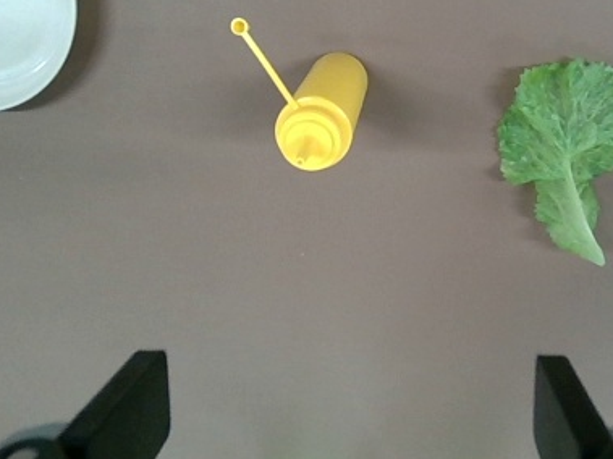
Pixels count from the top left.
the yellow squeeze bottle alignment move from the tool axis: 3.5cm left and 4.7cm up
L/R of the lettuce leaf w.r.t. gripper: right
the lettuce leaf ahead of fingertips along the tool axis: 34.3cm
